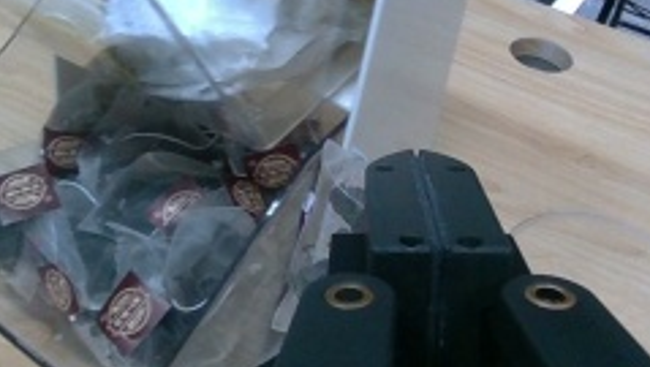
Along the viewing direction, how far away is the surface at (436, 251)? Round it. 3 in.
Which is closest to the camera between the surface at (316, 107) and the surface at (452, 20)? The surface at (316, 107).
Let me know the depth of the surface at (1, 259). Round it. 9 in.
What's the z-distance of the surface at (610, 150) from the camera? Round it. 15 in.
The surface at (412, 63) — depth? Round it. 8 in.
